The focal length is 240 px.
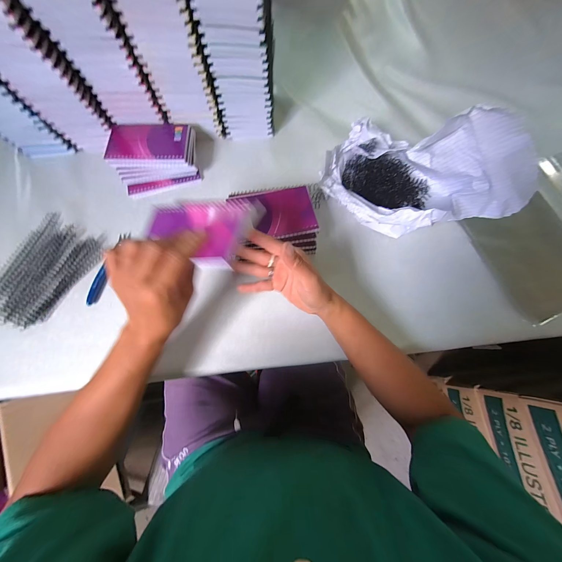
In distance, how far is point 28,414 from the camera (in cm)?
44.8

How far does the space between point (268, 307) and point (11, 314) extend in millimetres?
389

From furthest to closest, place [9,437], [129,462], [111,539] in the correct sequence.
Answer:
[129,462]
[9,437]
[111,539]

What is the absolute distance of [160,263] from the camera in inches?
8.75

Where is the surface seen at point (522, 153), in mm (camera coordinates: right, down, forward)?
(312, -164, 310)

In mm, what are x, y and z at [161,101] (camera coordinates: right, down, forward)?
(-200, -301, 402)

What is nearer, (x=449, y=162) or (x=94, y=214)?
(x=449, y=162)

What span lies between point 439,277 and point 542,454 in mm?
494

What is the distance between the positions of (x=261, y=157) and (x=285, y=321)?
1.054 feet

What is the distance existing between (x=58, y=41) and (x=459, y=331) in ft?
2.26

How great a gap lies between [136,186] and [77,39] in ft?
0.63

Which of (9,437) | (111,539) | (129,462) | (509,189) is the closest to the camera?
(111,539)

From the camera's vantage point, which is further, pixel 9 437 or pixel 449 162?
pixel 9 437

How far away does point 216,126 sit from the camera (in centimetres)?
44.9

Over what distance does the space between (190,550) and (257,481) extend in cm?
7.9

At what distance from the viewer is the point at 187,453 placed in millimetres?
410

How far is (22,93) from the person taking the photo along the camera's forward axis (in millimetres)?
360

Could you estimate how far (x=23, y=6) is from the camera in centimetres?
28.0

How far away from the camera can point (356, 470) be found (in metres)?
0.25

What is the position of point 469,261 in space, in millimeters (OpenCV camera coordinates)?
(310, -33, 396)

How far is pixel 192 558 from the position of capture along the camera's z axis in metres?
0.18

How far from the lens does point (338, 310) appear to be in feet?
0.99
